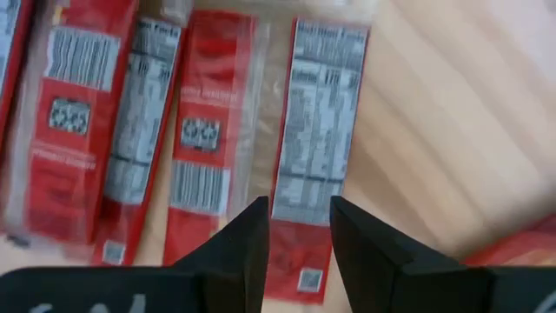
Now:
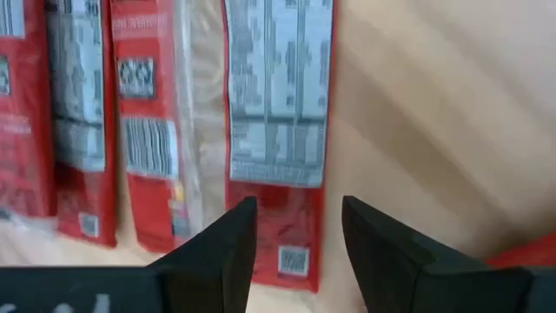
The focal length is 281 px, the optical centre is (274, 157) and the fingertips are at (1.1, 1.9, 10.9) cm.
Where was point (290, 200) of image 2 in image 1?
[314, 235]
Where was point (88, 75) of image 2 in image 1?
[148, 123]
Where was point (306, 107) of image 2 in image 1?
[333, 172]
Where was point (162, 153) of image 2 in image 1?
[213, 194]
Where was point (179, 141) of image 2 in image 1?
[231, 186]
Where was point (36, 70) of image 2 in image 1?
[110, 117]
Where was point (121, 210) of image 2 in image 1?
[143, 242]
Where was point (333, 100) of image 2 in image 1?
[348, 168]
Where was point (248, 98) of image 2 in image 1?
[295, 162]
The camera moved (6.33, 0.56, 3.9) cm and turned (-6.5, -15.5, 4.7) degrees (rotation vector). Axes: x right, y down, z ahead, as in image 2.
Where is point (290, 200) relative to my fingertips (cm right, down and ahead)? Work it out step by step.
In image 1: (314, 235)
Lens distortion: small
Corrected for the turn = (314, 235) rotated by (6.5, 15.5, -4.7) degrees = (400, 199)
Disparity in x = 400 − 290 = 110 px
Pixels from centre = 400 − 274 = 126 px
Depth = (focal length × move right − pixels from centre × move ahead) ÷ disparity = (281 × 6.33 − 126 × 3.9) ÷ 110 = (1778.73 − 491.4) ÷ 110 = 1287.33 ÷ 110 = 11.7 cm
Right of the camera = (x − centre x) × depth ÷ focal length = (290 − 274) × 11.7 ÷ 281 = 0.7 cm
Down from the camera = (y − centre y) × depth ÷ focal length = (200 − 157) × 11.7 ÷ 281 = 1.8 cm
From the fingertips = (right, down, depth) − fingertips = (0.7, 1.8, 11.7) − (1.1, 1.9, 10.9) = (-0.4, -0.1, 0.8) cm
Is that point where the fingertips would close? maybe
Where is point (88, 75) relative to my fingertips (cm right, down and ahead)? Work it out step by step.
In image 1: (148, 123)
Lens distortion: small
Corrected for the turn = (148, 123) rotated by (6.5, 15.5, -4.7) degrees = (226, 101)
Disparity in x = 226 − 88 = 138 px
Pixels from centre = 226 − 274 = -48 px
Depth = (focal length × move right − pixels from centre × move ahead) ÷ disparity = (281 × 6.33 − (-48) × 3.9) ÷ 138 = (1778.73 − (-187.2)) ÷ 138 = 1965.93 ÷ 138 = 14.2 cm
Right of the camera ≈ -9.5 cm
Down from the camera ≈ -4.3 cm
From the fingertips = (right, down, depth) − fingertips = (-9.5, -4.3, 14.2) − (1.1, 1.9, 10.9) = (-10.6, -6.2, 3.3) cm
Is that point where the fingertips would close? no
